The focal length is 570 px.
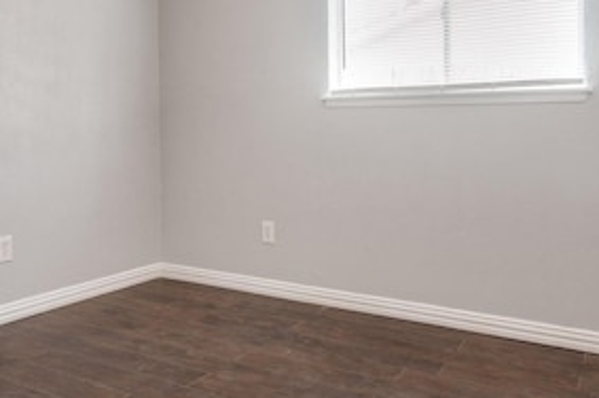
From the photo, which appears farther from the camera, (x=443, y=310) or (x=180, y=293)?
(x=180, y=293)

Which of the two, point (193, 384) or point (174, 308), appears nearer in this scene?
point (193, 384)

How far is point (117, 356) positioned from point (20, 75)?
1.53 m

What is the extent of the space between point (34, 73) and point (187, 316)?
5.00ft

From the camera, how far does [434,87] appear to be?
283 centimetres

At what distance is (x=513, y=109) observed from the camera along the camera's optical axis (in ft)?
8.69

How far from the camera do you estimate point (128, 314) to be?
3.00 metres

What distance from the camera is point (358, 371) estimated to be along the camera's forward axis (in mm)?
2333

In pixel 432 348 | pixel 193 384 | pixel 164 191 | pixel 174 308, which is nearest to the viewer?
pixel 193 384

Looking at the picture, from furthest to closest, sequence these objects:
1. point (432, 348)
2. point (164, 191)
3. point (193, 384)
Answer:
point (164, 191) > point (432, 348) > point (193, 384)

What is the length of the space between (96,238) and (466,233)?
209cm

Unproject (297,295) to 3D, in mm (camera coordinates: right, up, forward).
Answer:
(-25, -531, 3297)

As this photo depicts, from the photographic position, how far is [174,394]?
210cm

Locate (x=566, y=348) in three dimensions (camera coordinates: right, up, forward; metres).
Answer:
(1.15, -0.63, 2.61)

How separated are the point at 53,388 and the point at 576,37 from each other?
2.60m

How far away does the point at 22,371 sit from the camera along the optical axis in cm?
228

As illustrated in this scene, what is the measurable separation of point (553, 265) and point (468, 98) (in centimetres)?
85

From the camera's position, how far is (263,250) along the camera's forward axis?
3.42 m

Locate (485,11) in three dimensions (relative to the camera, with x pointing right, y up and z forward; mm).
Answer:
(888, 912, 2698)

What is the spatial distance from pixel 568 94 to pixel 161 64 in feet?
8.00

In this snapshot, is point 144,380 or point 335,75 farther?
point 335,75

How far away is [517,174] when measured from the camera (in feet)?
8.77

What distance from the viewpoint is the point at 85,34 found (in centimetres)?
316
